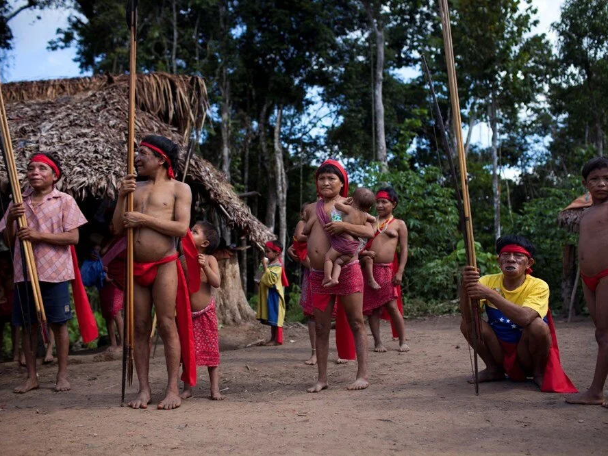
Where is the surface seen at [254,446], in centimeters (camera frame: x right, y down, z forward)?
(-24, 104, 301)

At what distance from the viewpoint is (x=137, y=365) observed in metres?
4.09

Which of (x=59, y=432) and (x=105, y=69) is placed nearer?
(x=59, y=432)

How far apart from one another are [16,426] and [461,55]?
13.9m

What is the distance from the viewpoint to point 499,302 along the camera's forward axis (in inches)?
153

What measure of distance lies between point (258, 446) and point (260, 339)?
5199 millimetres

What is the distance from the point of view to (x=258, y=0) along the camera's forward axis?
1763 cm

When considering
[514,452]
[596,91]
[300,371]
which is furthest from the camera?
[596,91]

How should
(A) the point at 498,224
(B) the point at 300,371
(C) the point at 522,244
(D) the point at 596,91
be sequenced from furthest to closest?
(D) the point at 596,91 → (A) the point at 498,224 → (B) the point at 300,371 → (C) the point at 522,244

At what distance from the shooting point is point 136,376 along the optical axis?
536 cm

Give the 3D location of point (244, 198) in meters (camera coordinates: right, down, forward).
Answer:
(-1.82, -0.88, 19.27)

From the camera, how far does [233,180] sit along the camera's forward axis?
18.8m

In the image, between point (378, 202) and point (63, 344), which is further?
point (378, 202)

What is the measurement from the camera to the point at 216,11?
57.8ft

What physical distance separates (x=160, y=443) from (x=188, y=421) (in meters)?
0.45

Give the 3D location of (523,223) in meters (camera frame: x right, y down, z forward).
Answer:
(4.54, -0.09, 12.97)

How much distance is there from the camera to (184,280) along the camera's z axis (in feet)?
13.7

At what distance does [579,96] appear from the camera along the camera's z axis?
1882cm

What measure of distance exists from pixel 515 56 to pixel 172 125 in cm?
935

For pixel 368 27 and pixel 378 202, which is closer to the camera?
pixel 378 202

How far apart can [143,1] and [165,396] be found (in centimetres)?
1514

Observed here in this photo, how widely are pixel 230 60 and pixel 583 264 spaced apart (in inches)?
592

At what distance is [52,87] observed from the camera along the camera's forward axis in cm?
936
